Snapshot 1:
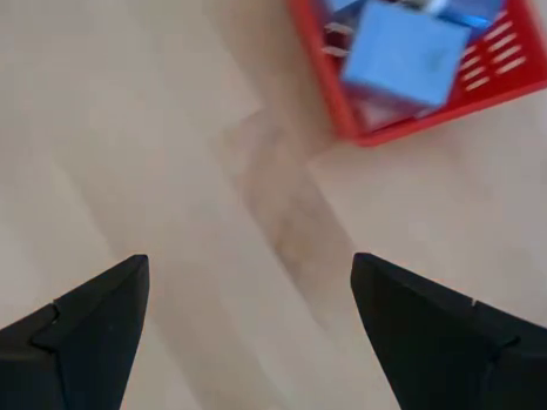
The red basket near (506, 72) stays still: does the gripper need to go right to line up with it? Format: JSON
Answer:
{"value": true}
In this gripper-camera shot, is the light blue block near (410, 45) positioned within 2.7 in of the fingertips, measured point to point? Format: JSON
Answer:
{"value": false}
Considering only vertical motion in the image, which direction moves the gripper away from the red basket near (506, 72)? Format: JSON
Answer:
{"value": "down"}
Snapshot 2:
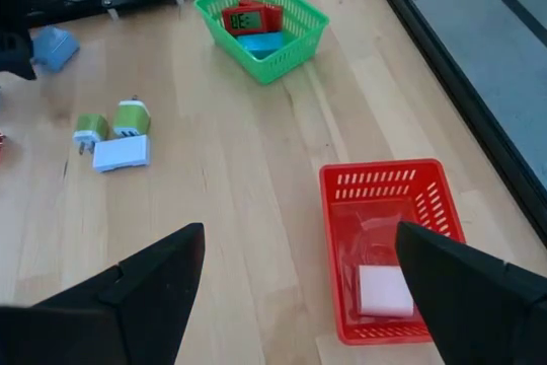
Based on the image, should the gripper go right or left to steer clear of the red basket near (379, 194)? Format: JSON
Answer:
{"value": "left"}
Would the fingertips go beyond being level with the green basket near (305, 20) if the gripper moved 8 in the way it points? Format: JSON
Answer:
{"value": false}
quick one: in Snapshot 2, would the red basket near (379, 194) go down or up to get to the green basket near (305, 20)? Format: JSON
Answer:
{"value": "up"}
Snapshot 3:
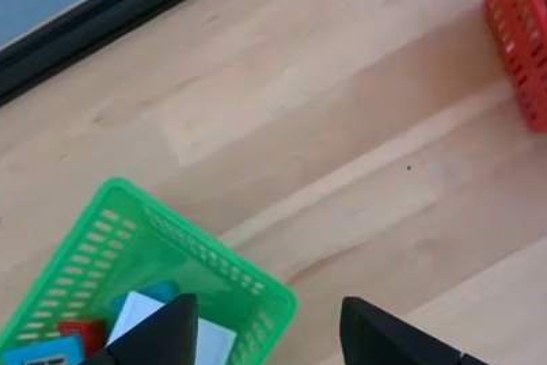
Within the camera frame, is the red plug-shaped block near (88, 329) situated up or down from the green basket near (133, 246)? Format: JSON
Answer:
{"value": "down"}
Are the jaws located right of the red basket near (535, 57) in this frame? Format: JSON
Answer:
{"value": false}
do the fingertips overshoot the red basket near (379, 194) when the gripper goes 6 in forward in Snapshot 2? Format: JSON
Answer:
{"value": false}
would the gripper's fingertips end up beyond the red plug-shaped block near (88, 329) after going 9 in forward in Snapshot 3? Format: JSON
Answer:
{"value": true}
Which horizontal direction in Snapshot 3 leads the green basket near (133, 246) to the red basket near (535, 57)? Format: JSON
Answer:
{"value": "right"}
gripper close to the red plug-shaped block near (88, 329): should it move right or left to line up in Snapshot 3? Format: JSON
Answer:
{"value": "left"}
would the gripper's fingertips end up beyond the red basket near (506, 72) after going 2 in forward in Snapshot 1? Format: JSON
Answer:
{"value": false}
